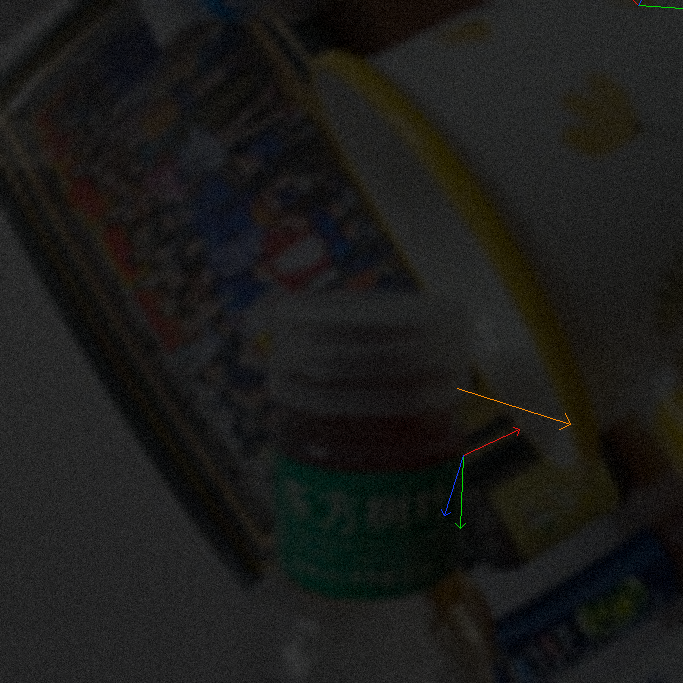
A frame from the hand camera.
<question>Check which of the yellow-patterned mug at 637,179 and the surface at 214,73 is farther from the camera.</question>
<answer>The surface at 214,73</answer>
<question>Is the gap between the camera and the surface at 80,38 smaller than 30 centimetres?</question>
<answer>No</answer>
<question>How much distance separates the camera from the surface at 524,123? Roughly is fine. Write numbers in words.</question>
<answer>Eight centimetres</answer>
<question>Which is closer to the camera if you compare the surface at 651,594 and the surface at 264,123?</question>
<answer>The surface at 651,594</answer>
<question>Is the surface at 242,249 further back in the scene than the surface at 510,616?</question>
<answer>Yes</answer>
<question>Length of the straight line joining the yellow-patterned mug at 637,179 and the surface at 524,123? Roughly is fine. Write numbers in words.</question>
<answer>Two centimetres</answer>
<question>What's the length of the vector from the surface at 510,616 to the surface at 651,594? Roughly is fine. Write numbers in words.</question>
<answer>Eleven centimetres</answer>
